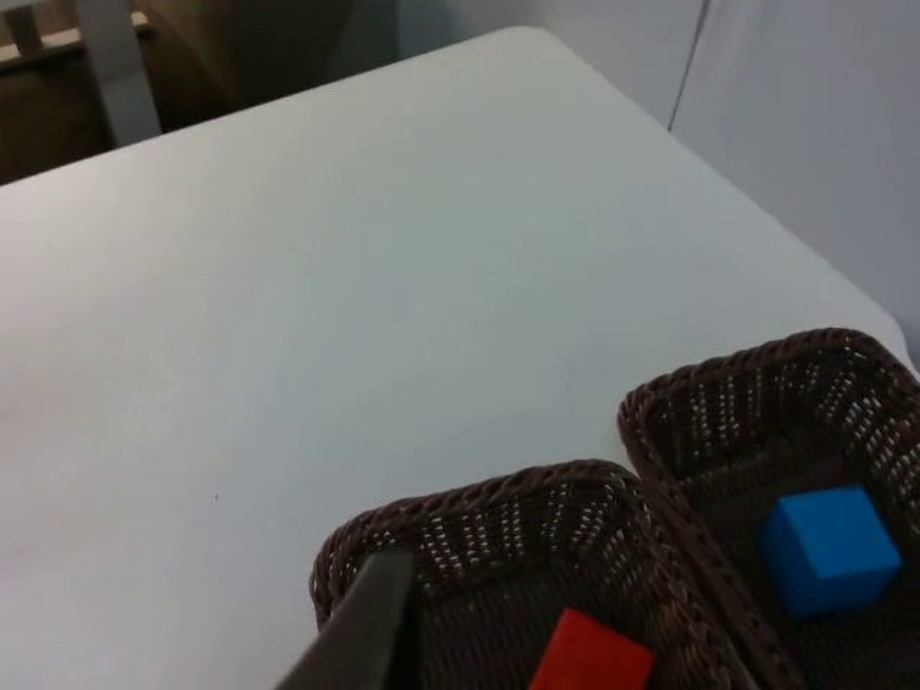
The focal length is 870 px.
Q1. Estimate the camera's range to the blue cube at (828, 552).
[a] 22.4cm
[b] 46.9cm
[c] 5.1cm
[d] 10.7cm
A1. b

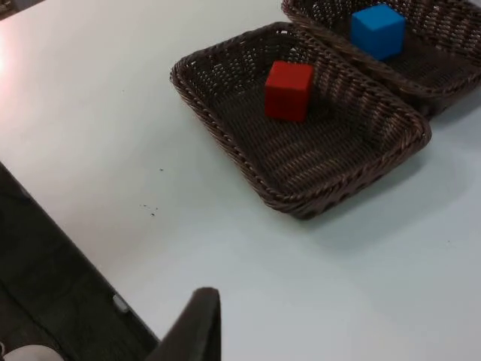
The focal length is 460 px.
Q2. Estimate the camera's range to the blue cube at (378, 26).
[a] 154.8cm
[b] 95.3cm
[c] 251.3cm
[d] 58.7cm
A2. d

